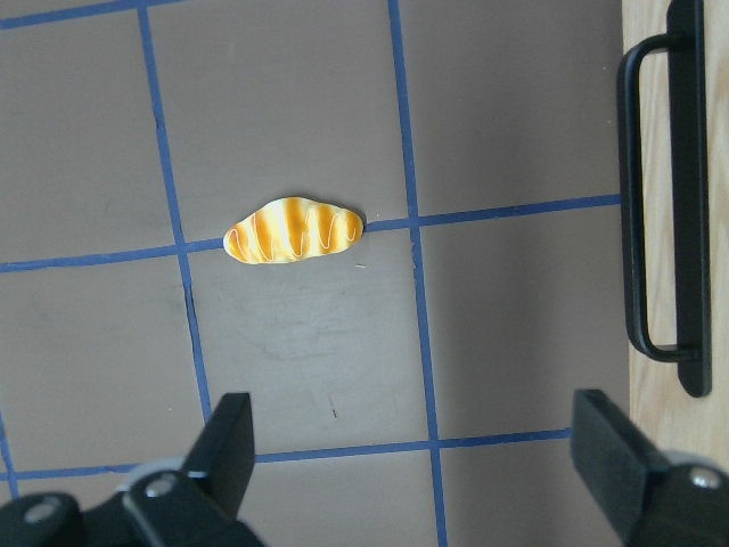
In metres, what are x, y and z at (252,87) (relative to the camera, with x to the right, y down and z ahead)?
(-0.113, -0.172, 0.498)

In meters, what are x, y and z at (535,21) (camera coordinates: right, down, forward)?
(0.144, -0.224, 0.474)

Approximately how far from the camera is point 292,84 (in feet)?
1.62

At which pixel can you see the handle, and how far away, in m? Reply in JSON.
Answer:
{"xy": [689, 194], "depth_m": 0.314}

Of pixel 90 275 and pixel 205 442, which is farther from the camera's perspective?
pixel 90 275

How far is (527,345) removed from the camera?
528 millimetres

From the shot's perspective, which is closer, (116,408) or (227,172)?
(227,172)

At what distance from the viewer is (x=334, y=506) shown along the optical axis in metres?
0.57

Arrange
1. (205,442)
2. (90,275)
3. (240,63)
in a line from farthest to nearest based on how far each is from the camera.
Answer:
(90,275) → (240,63) → (205,442)

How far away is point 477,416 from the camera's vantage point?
544mm

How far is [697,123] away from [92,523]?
0.34 meters

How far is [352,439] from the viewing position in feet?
1.82

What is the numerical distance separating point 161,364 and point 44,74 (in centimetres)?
30.2

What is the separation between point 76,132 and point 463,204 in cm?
37.8

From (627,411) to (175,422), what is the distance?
46.4 cm

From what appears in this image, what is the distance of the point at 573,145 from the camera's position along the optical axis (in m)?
0.49

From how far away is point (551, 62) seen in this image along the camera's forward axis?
0.48 meters

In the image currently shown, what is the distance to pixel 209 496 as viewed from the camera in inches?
4.21
